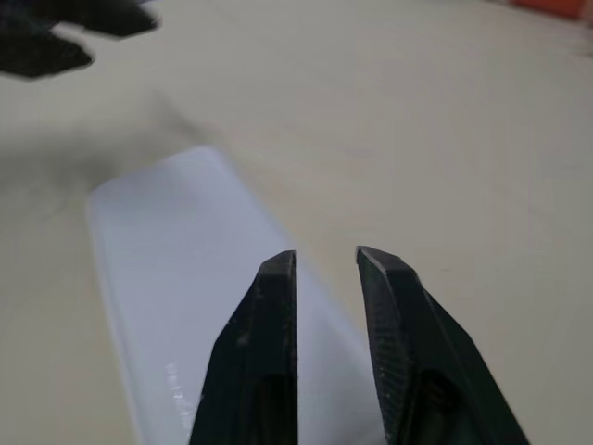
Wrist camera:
1. Distance of point column 266, row 324 from the lens?
Approximately 66 mm.
2. what is distance of point column 403, row 405 to the camera
About 64 mm.
3. Could you estimate how far point column 384, row 385 is from the camera?
Somewhere near 73 mm.
